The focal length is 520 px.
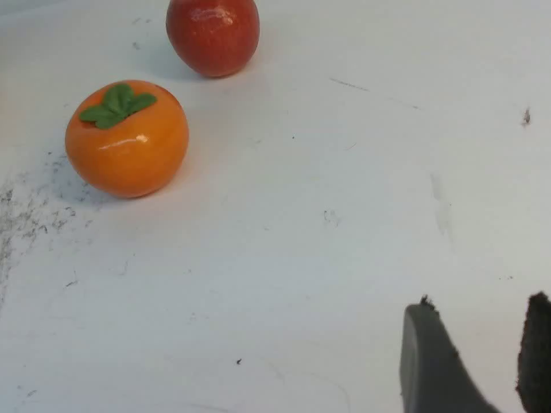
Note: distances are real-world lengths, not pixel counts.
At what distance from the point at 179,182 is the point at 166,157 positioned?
3.4 cm

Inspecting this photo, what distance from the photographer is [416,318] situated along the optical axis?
0.102 metres

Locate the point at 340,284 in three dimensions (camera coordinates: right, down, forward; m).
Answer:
(0.035, 0.042, 0.278)

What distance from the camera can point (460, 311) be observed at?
9.95 inches

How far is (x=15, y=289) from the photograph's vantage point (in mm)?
323

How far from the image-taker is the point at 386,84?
41.3 centimetres

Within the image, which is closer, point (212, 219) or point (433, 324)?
point (433, 324)

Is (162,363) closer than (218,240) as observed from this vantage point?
Yes

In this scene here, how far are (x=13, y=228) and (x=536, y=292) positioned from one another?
0.334 m

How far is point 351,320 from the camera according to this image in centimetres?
26.1

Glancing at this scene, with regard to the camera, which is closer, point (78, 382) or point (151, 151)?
point (78, 382)

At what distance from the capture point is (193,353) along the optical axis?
0.264 m

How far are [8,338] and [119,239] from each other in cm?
8.5

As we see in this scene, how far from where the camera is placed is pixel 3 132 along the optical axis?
47.5cm

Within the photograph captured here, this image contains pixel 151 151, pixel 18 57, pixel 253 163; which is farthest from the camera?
pixel 18 57

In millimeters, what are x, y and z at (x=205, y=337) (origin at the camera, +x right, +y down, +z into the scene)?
(-36, 68, 269)

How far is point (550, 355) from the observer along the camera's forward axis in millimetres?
96

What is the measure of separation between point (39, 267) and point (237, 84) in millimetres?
226

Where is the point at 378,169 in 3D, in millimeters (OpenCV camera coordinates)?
(67, -24, 341)

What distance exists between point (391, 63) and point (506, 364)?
28.0 cm

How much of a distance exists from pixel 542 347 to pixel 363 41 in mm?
413

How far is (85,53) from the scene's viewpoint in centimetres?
57.4

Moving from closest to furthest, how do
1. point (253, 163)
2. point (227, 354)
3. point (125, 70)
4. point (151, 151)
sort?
point (227, 354), point (151, 151), point (253, 163), point (125, 70)
